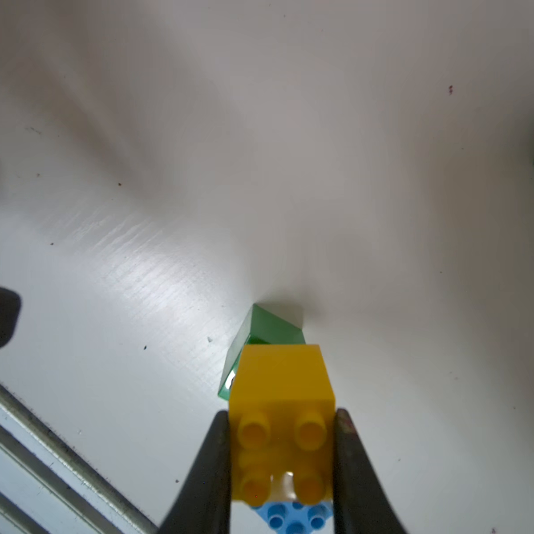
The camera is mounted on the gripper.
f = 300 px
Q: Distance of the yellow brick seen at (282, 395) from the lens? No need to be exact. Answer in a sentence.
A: Its depth is about 9 centimeters.
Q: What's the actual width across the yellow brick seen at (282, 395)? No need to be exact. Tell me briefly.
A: About 3 centimeters, judging by the image.
